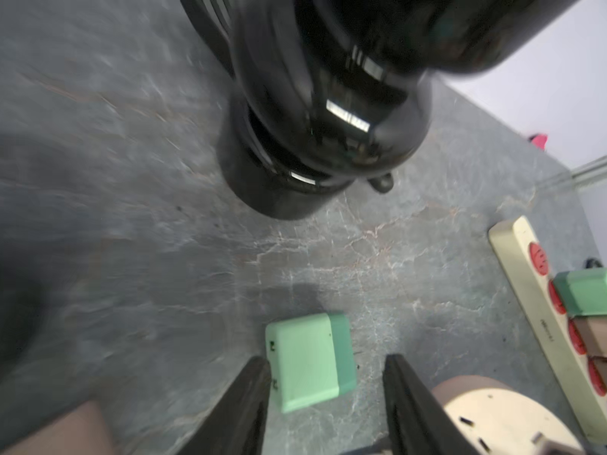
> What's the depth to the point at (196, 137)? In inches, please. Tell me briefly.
The point at (196, 137) lies at roughly 6.9 in from the camera.
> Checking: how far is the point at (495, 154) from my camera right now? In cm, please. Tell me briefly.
In this image, the depth of the point at (495, 154) is roughly 37.1 cm.
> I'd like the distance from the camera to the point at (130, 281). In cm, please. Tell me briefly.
In camera coordinates, the point at (130, 281) has a depth of 13.9 cm.
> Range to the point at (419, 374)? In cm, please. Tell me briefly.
In camera coordinates, the point at (419, 374) has a depth of 19.7 cm.
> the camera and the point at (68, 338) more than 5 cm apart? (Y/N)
Y.
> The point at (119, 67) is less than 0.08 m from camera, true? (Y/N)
N.
